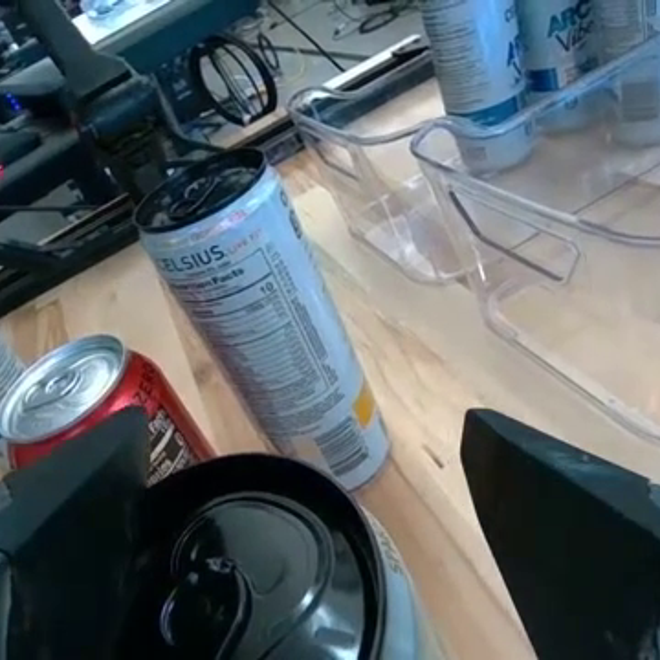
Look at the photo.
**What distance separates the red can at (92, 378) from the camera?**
21.6 centimeters

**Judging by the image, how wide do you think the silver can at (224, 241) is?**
5.0 centimeters

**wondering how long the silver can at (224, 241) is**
15.8 centimeters

